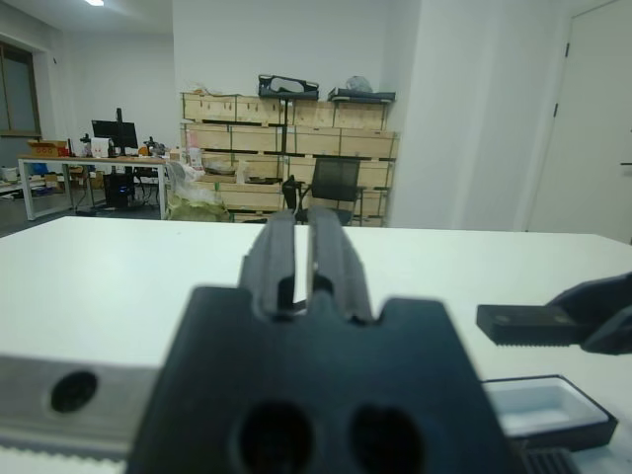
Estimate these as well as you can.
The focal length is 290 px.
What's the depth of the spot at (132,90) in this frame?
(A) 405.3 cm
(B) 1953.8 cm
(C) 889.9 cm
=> A
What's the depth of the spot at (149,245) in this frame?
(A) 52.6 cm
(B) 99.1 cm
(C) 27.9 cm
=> A
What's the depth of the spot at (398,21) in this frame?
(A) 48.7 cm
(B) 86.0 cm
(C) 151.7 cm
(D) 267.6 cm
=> D
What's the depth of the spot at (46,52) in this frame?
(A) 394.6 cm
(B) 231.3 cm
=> A
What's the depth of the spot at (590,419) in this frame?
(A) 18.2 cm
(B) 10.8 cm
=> A
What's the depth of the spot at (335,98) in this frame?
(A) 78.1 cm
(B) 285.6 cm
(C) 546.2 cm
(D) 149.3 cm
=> B
